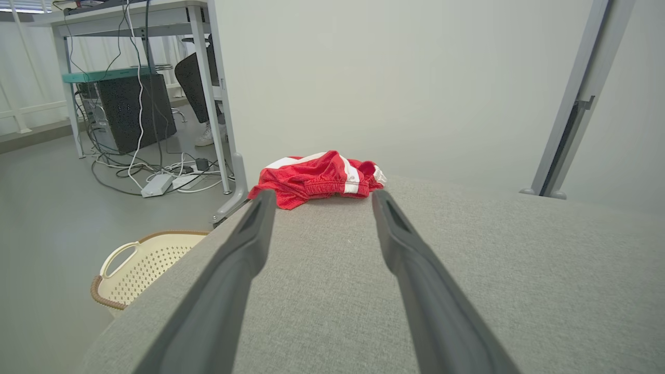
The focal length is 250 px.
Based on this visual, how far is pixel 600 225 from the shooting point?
0.333m

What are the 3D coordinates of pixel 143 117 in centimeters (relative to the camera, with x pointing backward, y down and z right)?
(-166.4, -54.3, -133.8)

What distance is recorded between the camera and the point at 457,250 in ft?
0.952

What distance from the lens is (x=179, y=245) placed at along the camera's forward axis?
732 millimetres

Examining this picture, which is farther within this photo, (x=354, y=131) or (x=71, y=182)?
(x=71, y=182)

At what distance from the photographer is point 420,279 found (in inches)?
2.60

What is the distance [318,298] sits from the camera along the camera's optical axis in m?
0.239

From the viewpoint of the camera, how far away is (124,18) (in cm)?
104.3

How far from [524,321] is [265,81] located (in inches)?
34.78

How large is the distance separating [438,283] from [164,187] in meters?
1.383

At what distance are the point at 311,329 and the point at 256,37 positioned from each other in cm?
85.9

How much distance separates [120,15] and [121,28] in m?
0.054

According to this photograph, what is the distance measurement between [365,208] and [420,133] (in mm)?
467

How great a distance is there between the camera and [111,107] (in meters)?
1.492

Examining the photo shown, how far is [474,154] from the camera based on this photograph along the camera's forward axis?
71.5 centimetres

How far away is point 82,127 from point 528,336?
242.2cm

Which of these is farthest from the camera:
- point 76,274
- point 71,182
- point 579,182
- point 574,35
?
point 71,182

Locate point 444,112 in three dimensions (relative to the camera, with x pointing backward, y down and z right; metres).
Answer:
(-0.693, -0.233, 0.313)

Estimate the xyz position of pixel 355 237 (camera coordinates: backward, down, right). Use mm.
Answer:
(-317, 54, 27)

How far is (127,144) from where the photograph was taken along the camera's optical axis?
160.5cm

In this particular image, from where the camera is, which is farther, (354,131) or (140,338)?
(354,131)

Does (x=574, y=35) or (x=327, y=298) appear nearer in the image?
(x=327, y=298)

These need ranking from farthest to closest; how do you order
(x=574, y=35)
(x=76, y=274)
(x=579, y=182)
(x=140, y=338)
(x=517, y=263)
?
(x=76, y=274)
(x=579, y=182)
(x=574, y=35)
(x=517, y=263)
(x=140, y=338)
